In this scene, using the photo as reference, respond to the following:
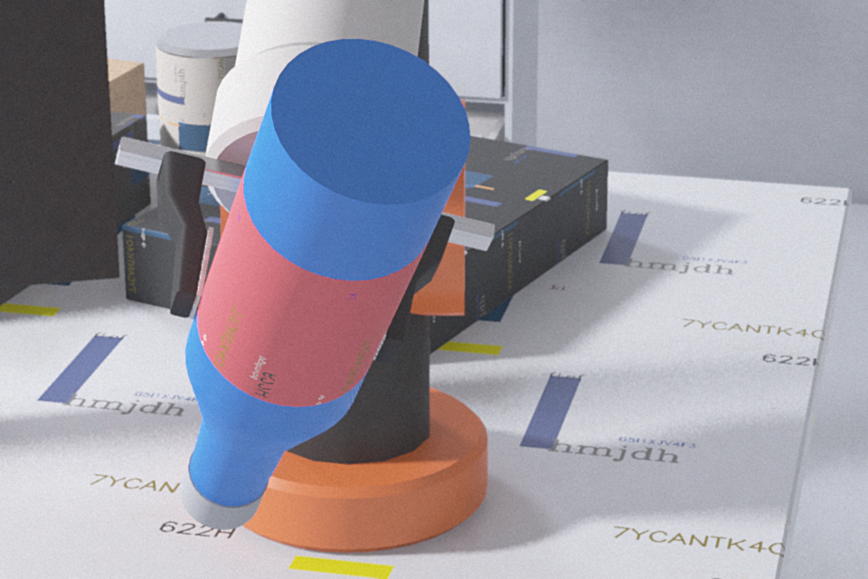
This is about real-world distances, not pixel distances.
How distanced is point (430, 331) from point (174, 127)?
0.983 ft

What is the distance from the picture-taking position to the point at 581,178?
1.515 metres

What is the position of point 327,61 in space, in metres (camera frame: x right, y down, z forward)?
(-0.031, -0.067, 0.713)

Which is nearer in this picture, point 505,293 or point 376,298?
point 376,298

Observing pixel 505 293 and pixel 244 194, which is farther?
pixel 505 293

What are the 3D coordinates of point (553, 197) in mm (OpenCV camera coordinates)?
(73, -56, 1484)

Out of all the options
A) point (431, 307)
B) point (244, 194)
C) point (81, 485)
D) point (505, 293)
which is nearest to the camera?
point (244, 194)

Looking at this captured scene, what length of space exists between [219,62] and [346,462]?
0.463 metres

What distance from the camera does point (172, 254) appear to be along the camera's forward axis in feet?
4.678

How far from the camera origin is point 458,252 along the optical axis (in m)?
1.114

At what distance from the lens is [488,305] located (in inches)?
56.37

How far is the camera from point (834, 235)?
5.098ft

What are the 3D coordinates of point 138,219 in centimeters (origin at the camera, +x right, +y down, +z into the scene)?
(-17.6, -4.2, 144.5)

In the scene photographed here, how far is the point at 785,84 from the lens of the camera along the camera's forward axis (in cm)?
430.6

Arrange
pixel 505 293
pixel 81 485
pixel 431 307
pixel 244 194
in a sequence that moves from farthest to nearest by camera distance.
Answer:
pixel 505 293
pixel 81 485
pixel 431 307
pixel 244 194

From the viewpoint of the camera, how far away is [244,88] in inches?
32.28

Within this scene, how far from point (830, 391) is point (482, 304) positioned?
2261 mm

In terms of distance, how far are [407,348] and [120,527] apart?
168mm

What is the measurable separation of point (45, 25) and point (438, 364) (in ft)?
0.987

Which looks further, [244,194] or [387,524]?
[387,524]

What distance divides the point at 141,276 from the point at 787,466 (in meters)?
0.420

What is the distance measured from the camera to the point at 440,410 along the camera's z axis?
1.226 meters

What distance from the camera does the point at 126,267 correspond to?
4.747ft
